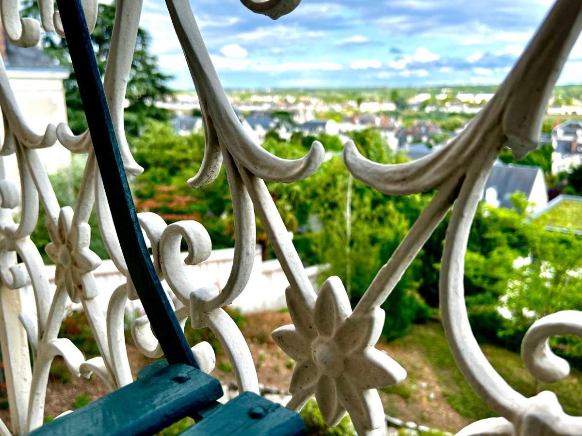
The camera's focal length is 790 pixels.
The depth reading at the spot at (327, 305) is 65 cm.
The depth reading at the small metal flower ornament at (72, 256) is 71 cm.
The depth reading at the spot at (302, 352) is 66 cm.
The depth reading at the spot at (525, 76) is 62 cm.
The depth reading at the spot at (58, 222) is 72 cm.
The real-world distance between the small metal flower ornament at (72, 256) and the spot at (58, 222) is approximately 3 cm.
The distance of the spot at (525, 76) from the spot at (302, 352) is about 29 cm.
